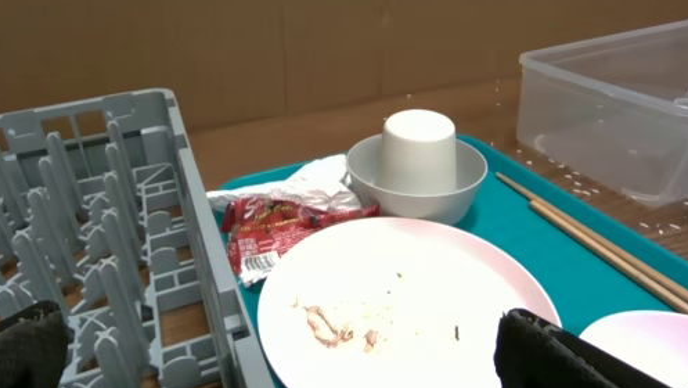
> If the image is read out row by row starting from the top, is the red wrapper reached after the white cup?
yes
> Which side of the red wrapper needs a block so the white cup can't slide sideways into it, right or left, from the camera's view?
right
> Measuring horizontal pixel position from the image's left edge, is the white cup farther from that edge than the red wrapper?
yes
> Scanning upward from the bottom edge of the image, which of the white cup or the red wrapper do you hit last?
the white cup
